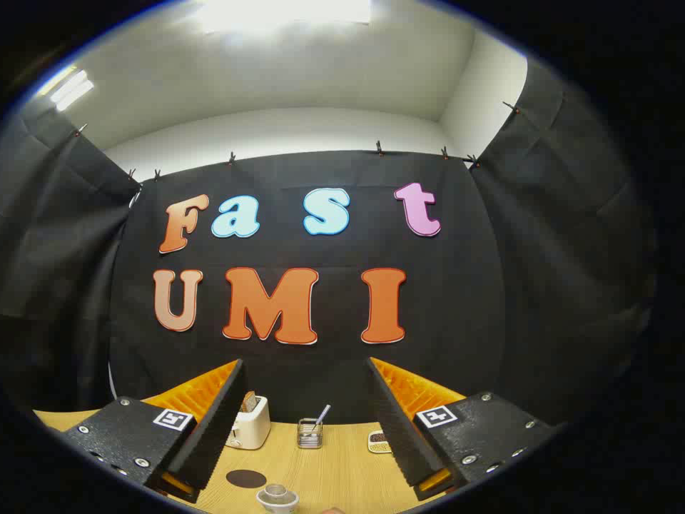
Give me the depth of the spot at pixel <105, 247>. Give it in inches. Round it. 32
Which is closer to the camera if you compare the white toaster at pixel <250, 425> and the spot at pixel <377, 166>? white toaster at pixel <250, 425>
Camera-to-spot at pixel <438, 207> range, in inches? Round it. 39
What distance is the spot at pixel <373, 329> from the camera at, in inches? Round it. 30
